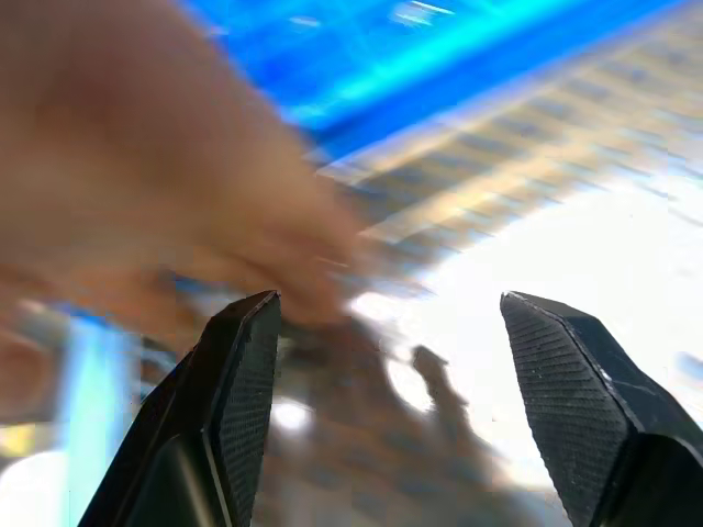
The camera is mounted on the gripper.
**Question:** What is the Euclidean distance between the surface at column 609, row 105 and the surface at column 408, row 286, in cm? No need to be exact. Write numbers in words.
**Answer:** Eleven centimetres

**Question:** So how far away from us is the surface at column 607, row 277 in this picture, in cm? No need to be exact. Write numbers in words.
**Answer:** Fourteen centimetres

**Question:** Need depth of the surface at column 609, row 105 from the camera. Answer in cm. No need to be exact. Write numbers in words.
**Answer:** Eighteen centimetres

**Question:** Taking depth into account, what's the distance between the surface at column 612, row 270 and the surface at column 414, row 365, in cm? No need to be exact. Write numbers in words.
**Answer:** Seven centimetres

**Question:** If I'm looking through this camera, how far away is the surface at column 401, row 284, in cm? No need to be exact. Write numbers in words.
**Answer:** Sixteen centimetres

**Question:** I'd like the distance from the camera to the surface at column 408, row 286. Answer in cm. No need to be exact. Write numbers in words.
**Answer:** Sixteen centimetres

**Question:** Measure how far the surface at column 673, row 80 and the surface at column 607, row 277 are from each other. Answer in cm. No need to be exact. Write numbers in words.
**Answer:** Ten centimetres

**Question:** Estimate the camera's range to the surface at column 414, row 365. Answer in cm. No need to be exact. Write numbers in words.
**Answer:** Fifteen centimetres

